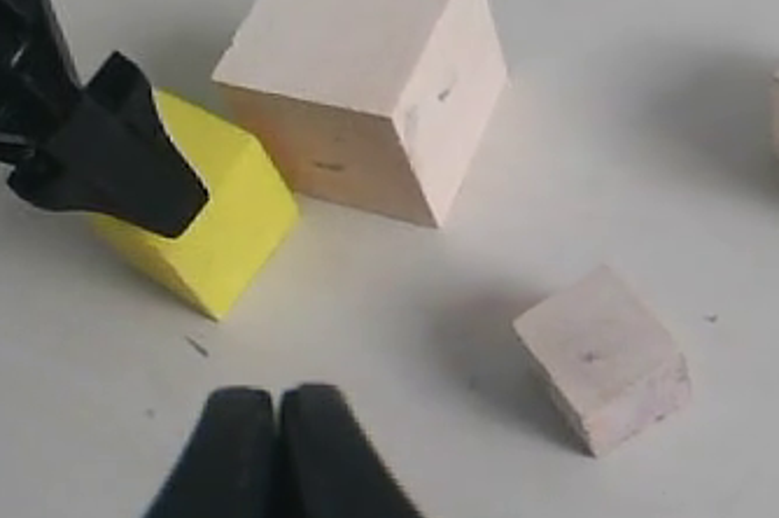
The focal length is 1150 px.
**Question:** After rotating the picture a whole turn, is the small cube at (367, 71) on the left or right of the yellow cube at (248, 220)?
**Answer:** Right.

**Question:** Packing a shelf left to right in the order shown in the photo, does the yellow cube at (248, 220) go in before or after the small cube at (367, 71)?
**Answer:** Before.

